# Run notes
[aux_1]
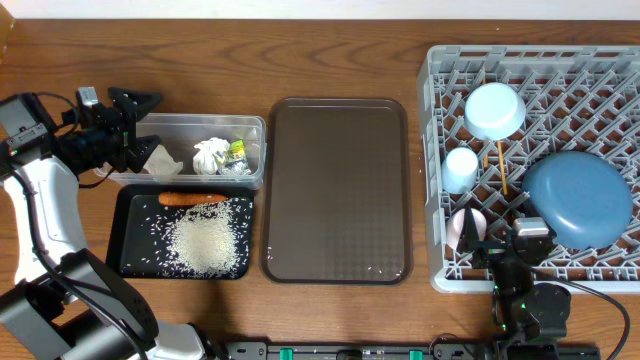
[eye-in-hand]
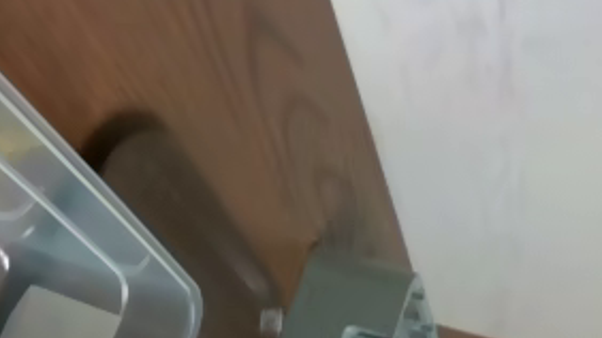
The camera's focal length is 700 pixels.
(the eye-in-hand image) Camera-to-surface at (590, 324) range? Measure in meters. 1.000 m.
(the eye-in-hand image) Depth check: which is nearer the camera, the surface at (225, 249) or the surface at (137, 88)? The surface at (137, 88).
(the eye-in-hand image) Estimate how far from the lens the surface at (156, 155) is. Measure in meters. 0.397 m.
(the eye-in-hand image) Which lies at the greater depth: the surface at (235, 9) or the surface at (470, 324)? The surface at (470, 324).
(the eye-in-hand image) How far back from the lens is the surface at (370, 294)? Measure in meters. 0.623 m.
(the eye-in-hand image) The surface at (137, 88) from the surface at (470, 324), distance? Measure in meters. 0.929 m.
